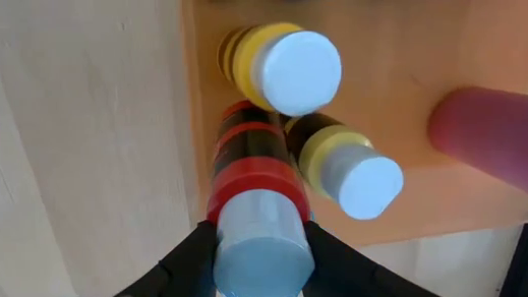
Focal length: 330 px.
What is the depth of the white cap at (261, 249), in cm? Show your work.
Actual size ≈ 2.3 cm
Endpoints: (218, 249), (308, 249)
Apparent size = 308 - 218 = 90 px
Distance = focal length × actual size / apparent size = 330 × 2.3 / 90 = 8.4 cm
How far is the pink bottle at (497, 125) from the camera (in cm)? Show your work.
Actual size ≈ 5.1 cm
Endpoints: (490, 174), (503, 92)
Apparent size = √((503 - 490)² + (174 - 92)²) = 83 px
Distance = focal length × actual size / apparent size = 330 × 5.1 / 83 = 20.3 cm
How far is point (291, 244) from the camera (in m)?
0.084
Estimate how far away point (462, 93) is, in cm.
21.9
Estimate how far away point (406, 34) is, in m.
0.206
